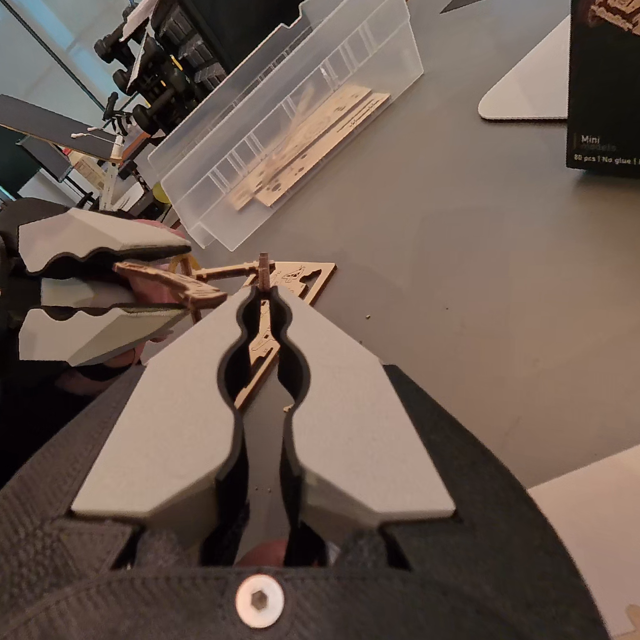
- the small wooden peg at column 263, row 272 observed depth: 14.7 cm
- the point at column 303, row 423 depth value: 7.9 cm
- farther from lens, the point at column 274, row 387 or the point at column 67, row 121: the point at column 67, row 121
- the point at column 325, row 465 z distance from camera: 7.1 cm
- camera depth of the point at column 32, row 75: 371.2 cm
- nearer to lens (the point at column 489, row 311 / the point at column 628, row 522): the point at column 628, row 522
